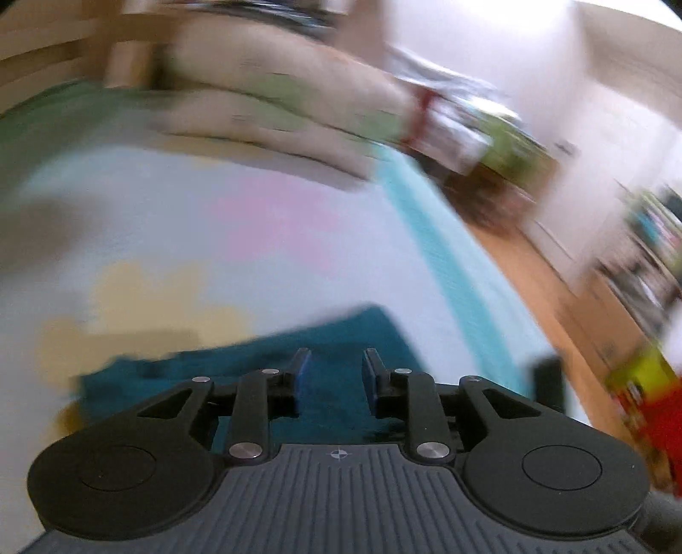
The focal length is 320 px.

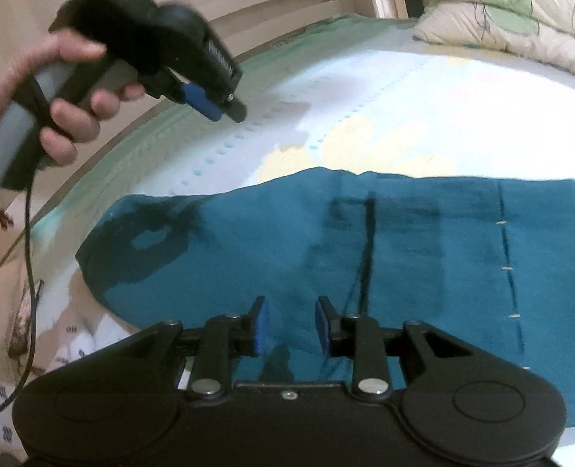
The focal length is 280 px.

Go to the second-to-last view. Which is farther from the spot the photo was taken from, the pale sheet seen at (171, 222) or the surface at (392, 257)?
The farther one is the surface at (392, 257).
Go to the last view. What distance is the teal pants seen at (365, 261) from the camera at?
Roughly 0.216 meters from the viewpoint.
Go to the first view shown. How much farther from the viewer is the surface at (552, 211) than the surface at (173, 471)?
by 1.946 meters
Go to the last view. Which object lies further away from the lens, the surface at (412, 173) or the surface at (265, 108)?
The more distant is the surface at (265, 108).
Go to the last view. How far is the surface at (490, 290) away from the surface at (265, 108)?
approx 0.461 meters
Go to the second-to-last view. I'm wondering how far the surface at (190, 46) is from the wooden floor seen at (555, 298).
About 1.954 meters apart.
